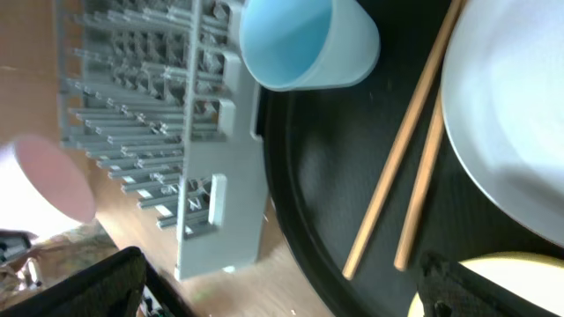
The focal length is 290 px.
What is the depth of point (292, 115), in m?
0.286
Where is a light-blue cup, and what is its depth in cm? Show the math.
Pixel: (310, 39)
Opposite edges: (241, 45), (379, 45)
Span in the image = 379 − 241 = 138 px
Physical span ≈ 10.1 cm
Depth = focal length × physical span / span in the image = 290 × 10.1 / 138 = 21.2 cm
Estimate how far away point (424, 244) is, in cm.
21.2
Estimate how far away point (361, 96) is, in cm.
23.5
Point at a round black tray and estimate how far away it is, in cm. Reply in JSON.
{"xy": [331, 127], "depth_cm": 25.8}
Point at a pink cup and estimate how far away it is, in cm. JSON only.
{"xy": [46, 193], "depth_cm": 20.6}
